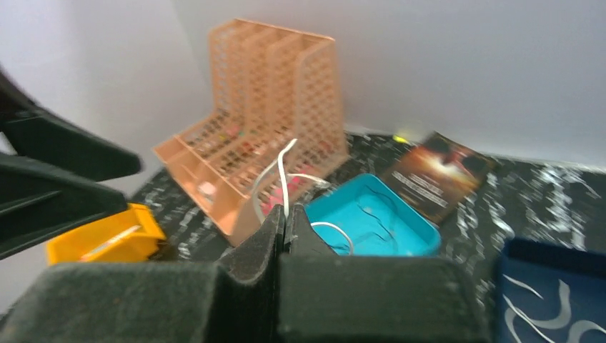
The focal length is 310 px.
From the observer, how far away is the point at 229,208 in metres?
0.642

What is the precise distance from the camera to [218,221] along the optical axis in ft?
2.089

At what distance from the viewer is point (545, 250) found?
0.432 m

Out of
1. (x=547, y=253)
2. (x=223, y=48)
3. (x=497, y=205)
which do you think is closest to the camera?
(x=547, y=253)

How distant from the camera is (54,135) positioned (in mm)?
217

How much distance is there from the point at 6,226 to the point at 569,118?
0.753 metres

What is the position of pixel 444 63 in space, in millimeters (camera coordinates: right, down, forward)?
(269, -213, 589)

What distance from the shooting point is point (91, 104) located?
26.76 inches

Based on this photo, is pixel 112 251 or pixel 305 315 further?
pixel 112 251

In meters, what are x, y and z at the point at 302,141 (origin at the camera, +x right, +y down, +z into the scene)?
(-0.002, -0.064, 0.592)

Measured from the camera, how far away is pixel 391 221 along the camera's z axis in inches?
22.08

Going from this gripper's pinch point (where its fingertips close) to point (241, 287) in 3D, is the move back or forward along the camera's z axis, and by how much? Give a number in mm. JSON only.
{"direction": "back", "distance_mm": 106}

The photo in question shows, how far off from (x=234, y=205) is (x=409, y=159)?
1.236 ft

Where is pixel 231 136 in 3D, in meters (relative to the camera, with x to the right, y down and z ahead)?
(-0.187, -0.100, 0.800)

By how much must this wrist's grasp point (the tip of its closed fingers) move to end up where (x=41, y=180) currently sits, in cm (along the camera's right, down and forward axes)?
(-13.5, -1.4, 1.8)

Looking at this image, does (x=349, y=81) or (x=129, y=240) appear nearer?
(x=129, y=240)

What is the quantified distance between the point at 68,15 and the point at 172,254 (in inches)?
20.45

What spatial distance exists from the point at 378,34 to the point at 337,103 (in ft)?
0.529

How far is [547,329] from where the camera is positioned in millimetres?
397

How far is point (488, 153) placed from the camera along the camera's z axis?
2.116 ft

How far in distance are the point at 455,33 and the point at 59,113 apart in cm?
79.0

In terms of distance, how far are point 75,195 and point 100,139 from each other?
7.0cm

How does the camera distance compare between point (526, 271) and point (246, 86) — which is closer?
point (526, 271)

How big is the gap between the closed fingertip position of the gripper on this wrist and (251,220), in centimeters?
45.0

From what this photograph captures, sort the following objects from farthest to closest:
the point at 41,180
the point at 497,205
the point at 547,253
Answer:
1. the point at 497,205
2. the point at 547,253
3. the point at 41,180

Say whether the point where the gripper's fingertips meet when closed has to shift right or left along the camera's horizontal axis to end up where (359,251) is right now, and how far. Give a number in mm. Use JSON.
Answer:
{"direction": "right", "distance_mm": 105}

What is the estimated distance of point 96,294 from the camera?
0.031 m
